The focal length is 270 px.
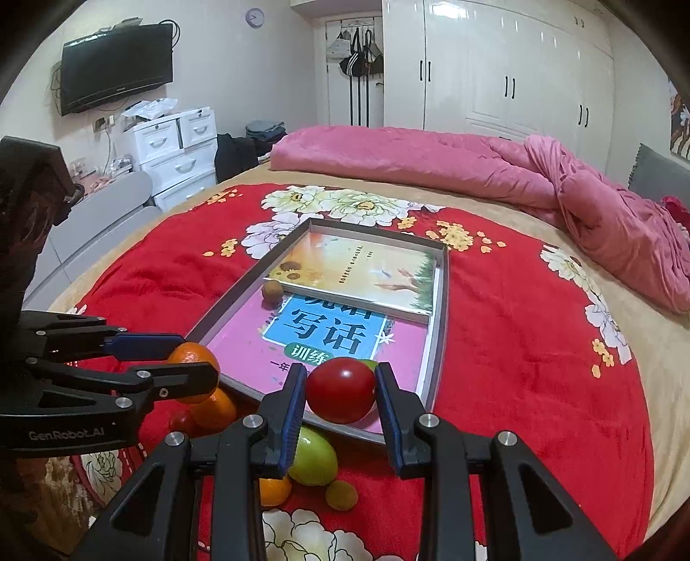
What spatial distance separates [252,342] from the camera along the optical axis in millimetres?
257

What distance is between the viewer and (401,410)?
0.275ft

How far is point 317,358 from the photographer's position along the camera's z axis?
0.244 metres

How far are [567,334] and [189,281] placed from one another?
0.517 metres

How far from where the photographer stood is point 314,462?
0.502 ft

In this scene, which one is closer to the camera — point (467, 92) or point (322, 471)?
point (322, 471)

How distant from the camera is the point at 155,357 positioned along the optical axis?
141 millimetres

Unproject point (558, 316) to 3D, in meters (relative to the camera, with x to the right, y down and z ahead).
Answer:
(0.284, 0.018, 0.262)

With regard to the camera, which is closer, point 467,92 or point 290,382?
point 290,382

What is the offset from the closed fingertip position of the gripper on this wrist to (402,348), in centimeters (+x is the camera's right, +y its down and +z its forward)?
(5.8, 1.0, 12.5)

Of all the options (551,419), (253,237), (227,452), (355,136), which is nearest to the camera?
(227,452)

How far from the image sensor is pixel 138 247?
405 millimetres

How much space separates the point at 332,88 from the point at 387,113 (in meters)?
1.099

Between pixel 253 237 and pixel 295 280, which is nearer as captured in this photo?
pixel 295 280

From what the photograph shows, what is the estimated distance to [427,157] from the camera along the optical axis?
63.7cm

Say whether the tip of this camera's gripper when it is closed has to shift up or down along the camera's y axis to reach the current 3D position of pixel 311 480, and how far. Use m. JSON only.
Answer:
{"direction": "down", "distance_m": 0.085}

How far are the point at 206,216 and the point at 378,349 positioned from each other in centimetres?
46.0

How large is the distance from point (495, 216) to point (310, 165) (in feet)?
1.801

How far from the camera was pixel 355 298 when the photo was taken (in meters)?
0.291

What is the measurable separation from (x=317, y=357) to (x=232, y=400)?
8.9 centimetres

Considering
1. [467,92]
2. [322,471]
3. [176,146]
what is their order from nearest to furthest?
[322,471] < [176,146] < [467,92]

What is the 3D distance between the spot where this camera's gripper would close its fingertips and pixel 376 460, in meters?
0.099

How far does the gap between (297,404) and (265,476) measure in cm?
3.1

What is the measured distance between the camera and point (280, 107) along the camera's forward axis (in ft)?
7.061

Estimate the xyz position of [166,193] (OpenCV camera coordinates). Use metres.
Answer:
(-0.932, -0.577, 1.092)

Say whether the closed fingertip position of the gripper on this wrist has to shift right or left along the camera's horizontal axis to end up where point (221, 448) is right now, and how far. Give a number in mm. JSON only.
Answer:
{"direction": "left", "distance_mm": 36}

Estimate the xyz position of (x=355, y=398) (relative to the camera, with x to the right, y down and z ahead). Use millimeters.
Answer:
(5, 39, 102)
